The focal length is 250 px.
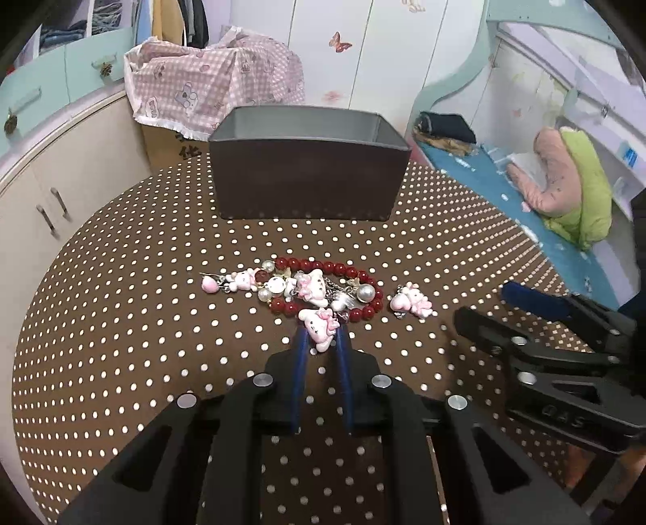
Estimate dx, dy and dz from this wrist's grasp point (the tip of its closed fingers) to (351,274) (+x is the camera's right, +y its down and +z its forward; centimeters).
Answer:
(1.8, -3.3, 3.1)

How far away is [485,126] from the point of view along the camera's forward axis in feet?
3.94

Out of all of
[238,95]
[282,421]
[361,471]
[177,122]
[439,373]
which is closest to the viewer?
[282,421]

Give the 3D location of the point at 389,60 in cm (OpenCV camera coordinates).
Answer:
(36.8, -118.1, 99.3)

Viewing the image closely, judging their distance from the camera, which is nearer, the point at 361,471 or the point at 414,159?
the point at 361,471

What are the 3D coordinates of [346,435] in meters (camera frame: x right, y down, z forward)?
(0.011, 0.081, 0.104)

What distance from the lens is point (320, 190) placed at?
0.18 meters

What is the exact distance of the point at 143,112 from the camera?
564mm

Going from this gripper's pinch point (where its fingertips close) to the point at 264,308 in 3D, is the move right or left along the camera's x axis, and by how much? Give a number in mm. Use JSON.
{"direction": "left", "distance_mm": 35}

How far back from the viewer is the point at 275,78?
0.81 meters

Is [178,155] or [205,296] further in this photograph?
[178,155]

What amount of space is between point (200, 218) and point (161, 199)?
0.205 feet

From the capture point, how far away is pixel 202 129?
2.026 ft

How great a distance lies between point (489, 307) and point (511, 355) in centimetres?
8.5

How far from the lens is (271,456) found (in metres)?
0.09

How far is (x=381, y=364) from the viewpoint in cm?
13.0

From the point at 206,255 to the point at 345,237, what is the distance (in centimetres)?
10.4

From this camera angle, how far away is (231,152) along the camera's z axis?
144 millimetres

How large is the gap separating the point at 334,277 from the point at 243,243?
7.0 cm

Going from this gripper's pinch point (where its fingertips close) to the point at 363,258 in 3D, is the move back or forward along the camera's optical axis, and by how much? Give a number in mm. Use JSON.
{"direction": "forward", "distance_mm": 47}

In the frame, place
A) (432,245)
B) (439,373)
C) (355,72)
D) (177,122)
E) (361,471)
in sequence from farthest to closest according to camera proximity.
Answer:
(355,72) > (177,122) > (432,245) > (439,373) > (361,471)

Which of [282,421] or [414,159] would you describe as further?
[414,159]

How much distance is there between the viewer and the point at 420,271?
6.96 inches

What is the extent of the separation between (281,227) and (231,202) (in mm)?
44

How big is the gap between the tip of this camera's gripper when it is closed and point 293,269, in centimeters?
4.9

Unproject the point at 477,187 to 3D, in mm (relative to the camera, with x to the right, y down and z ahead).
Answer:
(688, -376, 929)

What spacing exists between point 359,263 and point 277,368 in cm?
10.6
